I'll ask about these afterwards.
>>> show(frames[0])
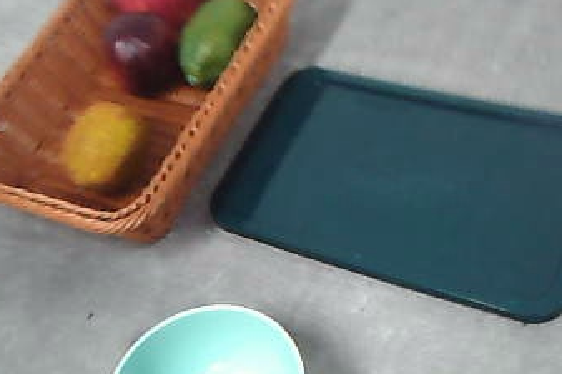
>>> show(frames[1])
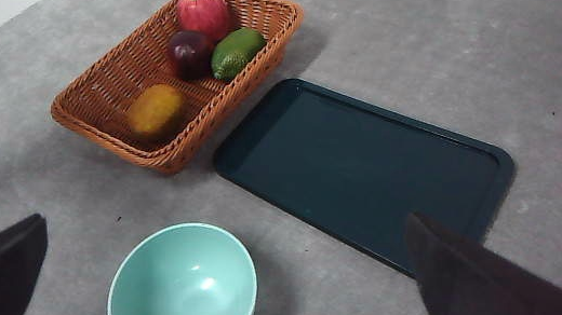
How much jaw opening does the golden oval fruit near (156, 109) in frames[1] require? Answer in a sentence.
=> From the image, the width of the golden oval fruit near (156, 109) in frames[1] is estimated at 71 mm.
